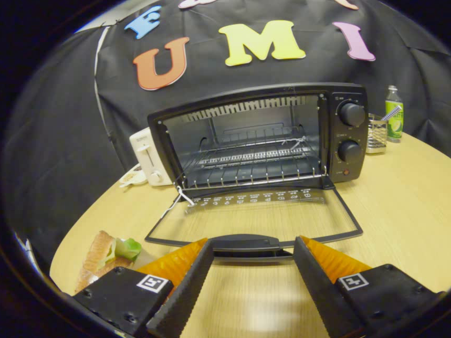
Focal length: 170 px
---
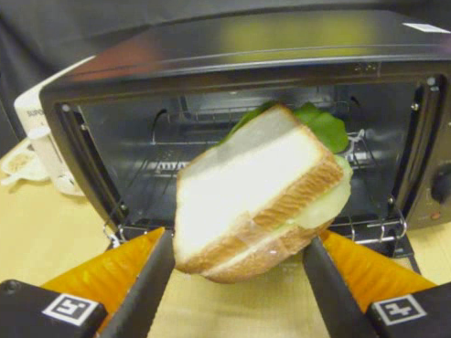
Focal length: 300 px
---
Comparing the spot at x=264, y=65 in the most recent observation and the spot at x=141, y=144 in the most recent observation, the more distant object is the spot at x=141, y=144 in the most recent observation.
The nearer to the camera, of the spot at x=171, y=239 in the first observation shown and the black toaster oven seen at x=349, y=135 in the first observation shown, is the black toaster oven seen at x=349, y=135 in the first observation shown.
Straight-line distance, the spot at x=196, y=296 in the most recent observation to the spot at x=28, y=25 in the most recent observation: 0.789 m.
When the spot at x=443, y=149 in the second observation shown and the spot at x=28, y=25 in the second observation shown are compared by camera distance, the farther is the spot at x=28, y=25 in the second observation shown.
